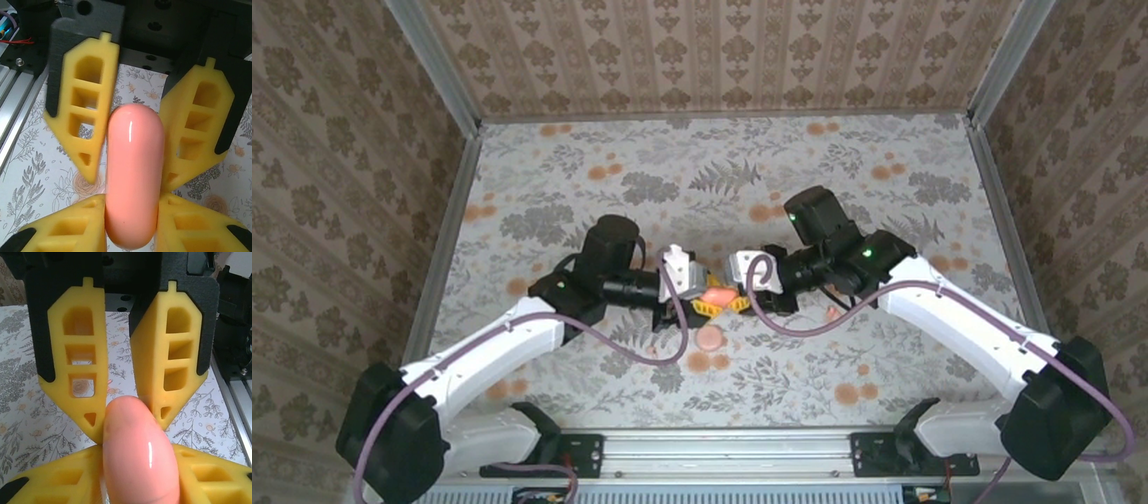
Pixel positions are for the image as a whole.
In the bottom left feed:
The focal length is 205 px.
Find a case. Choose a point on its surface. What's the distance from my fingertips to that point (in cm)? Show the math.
Where the fingertips would meet: at (137, 452), depth ≈ 9.4 cm
Case: at (139, 462), depth ≈ 5.6 cm
Ahead = object depth - fingertip depth = 5.6 - 9.4 = -3.8 cm
Right of the fingertips ≈ 0.0 cm
Down from the fingertips ≈ -1.1 cm
Straight-line distance = sqrt(ahead^2 + right^2 + down^2) = sqrt((-3.8)^2 + 0.0^2 + (-1.1)^2) = 4.0 cm
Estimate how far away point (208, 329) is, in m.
0.084
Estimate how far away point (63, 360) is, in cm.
7.4
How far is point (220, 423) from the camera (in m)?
0.315
